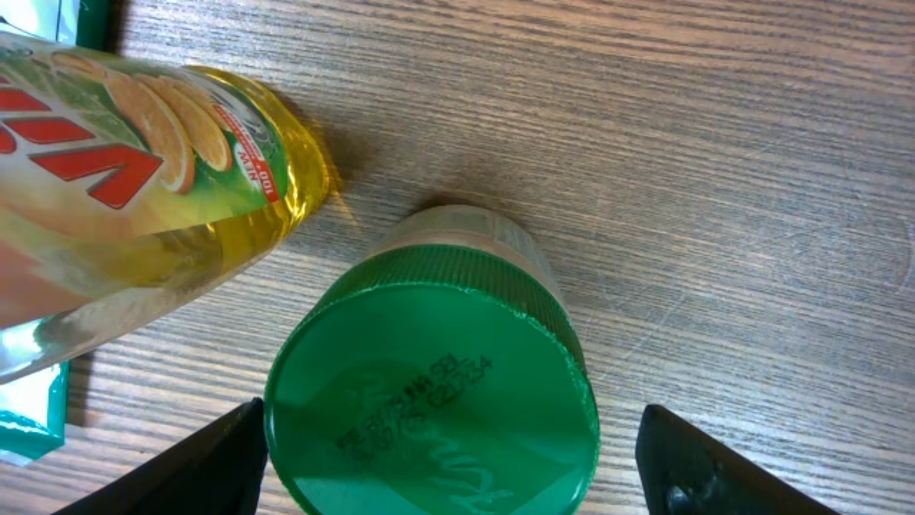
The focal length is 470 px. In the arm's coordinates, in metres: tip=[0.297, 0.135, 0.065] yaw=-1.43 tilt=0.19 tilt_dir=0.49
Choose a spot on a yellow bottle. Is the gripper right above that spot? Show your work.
Yellow bottle: at (166, 172)
Going straight down, the gripper lands at: (452, 426)
Error right in the image: about -0.054 m
Error up in the image: about 0.051 m
Image right, in the arm's axes = (cos(yaw), sin(yaw)) = (cos(-1.43), sin(-1.43)) = (0.140, -0.990)
Image up, in the arm's axes = (-sin(yaw), cos(yaw)) = (0.990, 0.140)
Move = error right * image right + error up * image up = -0.054 * (0.140, -0.990) + 0.051 * (0.990, 0.140) = (0.043, 0.061) m
Goal = tip + move = (0.297, 0.135) + (0.043, 0.061) = (0.340, 0.196) m
Distance to move = sqrt(0.043^2 + 0.061^2) = 0.075 m
Lined up (within 0.02 m)? 0.075 >= 0.02, so no
